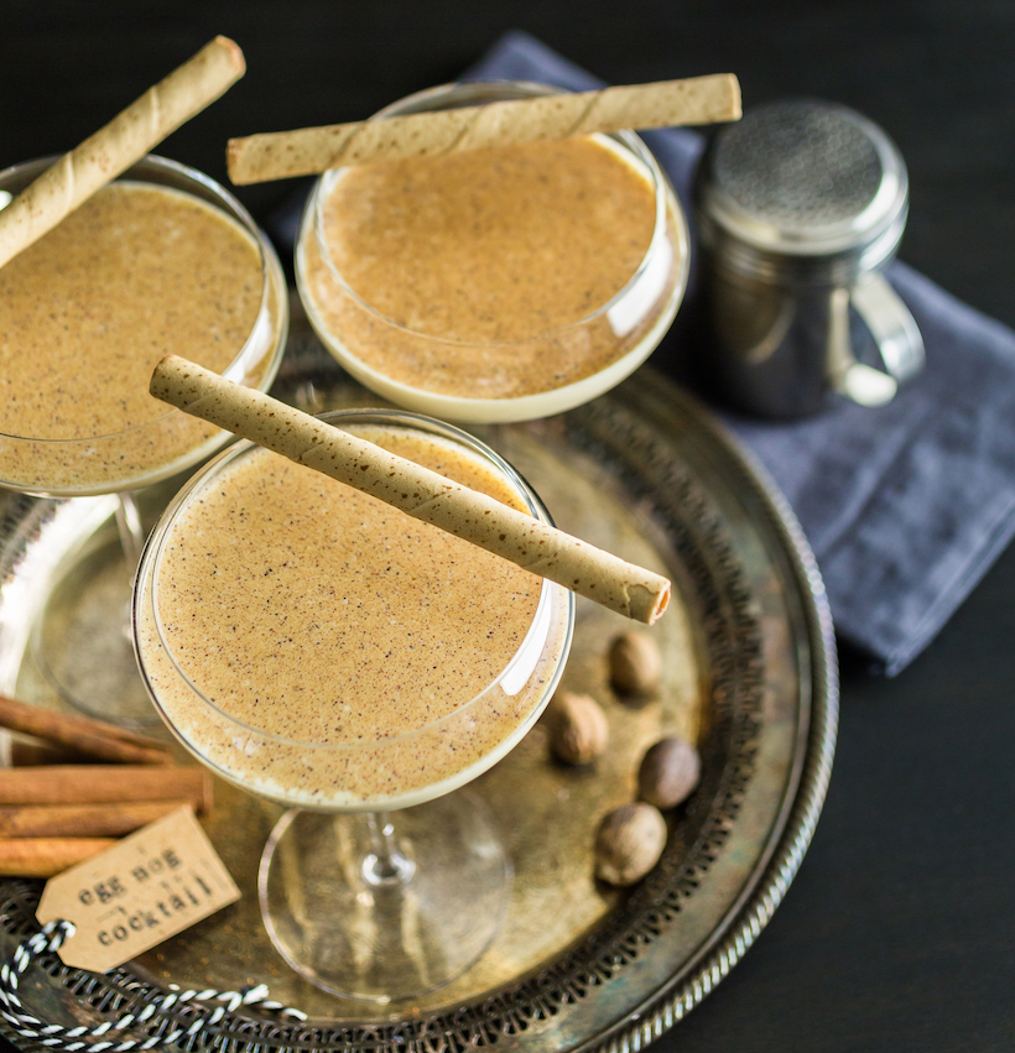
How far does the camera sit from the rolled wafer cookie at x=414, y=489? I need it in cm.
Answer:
~39.6 cm
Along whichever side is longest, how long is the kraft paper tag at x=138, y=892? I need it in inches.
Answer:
~1.9 in
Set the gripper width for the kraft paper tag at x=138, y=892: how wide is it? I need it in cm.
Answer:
~2.6 cm
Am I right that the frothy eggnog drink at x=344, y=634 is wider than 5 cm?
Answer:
yes
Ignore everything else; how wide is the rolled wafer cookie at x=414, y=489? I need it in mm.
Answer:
~10 mm
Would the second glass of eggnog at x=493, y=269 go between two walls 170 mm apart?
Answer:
yes
